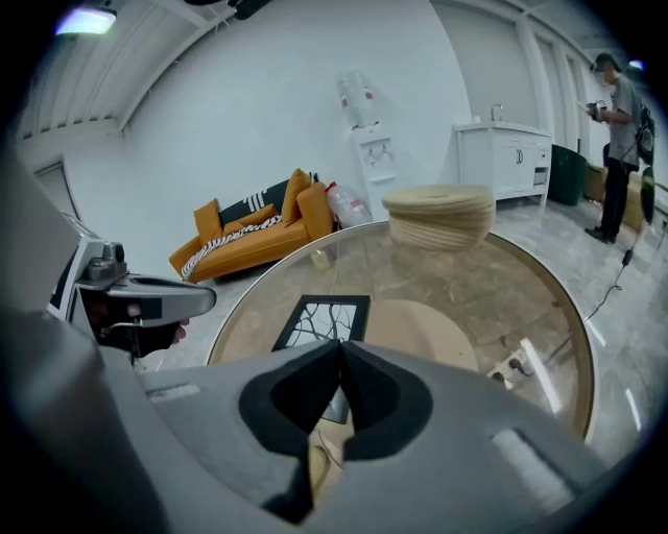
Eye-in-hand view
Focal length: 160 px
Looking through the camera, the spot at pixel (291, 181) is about 91.0 centimetres away.
